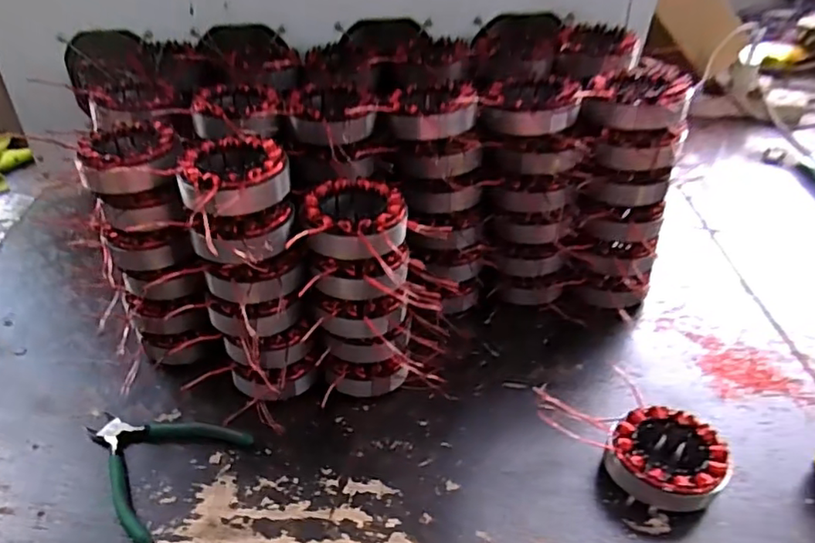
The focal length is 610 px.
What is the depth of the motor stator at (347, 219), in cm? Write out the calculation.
Edges: (301, 219), (407, 219)
Real size ≈ 8.9 cm
Size in the image = 407 - 301 = 106 px
Depth = focal length · real size / size in the image = 610 · 8.9 / 106 = 51.2 cm
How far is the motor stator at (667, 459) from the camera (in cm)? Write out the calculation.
Edges: (603, 461), (731, 461)
Real size ≈ 10.6 cm
Size in the image = 731 - 603 = 128 px
Depth = focal length · real size / size in the image = 610 · 10.6 / 128 = 50.5 cm
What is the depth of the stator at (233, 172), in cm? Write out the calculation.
Edges: (175, 176), (290, 176)
Real size ≈ 9.1 cm
Size in the image = 290 - 175 = 115 px
Depth = focal length · real size / size in the image = 610 · 9.1 / 115 = 48.3 cm
